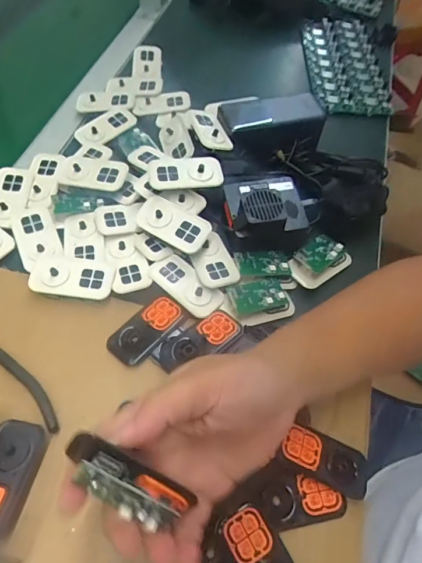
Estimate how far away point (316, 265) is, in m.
0.412
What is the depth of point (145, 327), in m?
0.370
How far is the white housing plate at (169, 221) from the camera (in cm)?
40.7
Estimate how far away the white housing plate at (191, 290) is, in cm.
39.3
